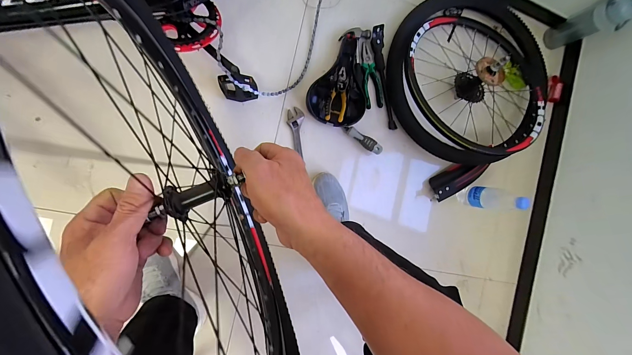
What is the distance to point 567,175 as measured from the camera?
34.67 inches

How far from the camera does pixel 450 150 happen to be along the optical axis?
814 millimetres

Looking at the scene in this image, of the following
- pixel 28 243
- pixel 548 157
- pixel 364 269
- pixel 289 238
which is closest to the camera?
pixel 28 243

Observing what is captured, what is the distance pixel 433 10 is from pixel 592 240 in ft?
2.74

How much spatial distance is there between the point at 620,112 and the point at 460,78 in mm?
427

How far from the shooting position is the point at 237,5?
707mm

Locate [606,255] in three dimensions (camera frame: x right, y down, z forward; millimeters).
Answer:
(831, 223, 763)

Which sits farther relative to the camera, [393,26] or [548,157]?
[548,157]

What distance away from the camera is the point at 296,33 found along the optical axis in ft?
2.42

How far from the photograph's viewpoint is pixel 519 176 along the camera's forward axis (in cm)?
103.0

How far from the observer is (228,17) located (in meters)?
0.70

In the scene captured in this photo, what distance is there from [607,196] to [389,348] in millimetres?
917

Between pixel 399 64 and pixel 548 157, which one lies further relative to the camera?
pixel 548 157

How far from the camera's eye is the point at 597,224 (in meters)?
0.78

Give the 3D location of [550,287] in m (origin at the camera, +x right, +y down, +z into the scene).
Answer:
(0.771, 0.362, 0.875)

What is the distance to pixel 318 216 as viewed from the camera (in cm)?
24.4

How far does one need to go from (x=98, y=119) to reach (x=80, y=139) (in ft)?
0.23

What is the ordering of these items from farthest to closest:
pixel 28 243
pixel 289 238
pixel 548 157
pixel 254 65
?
pixel 548 157 > pixel 254 65 > pixel 289 238 > pixel 28 243

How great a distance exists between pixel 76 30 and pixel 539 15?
132.1 cm

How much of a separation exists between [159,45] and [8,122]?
487mm

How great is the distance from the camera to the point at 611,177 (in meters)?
0.74

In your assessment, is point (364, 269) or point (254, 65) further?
point (254, 65)

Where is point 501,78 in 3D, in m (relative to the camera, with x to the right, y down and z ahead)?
(0.510, -0.271, 0.732)
